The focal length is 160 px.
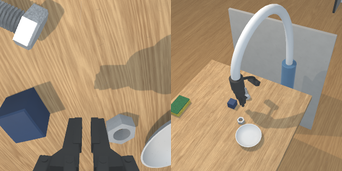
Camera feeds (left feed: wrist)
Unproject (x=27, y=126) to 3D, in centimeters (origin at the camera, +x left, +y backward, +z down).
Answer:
(5.2, -13.3, 3.7)

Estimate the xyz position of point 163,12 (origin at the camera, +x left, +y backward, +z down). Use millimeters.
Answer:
(-71, -122, -67)

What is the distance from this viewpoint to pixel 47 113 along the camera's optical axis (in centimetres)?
16.7

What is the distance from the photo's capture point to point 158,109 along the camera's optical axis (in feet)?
0.591

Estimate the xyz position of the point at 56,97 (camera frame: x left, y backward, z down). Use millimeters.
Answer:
(31, -163, 12)

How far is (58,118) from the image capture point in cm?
17.8

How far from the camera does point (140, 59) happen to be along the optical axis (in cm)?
14.6

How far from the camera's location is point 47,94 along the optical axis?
0.526ft

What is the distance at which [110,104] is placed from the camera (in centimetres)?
17.2

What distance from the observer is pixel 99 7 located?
12.0 centimetres

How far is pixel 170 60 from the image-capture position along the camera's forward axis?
0.482 ft

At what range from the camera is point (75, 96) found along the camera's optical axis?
16.4 centimetres
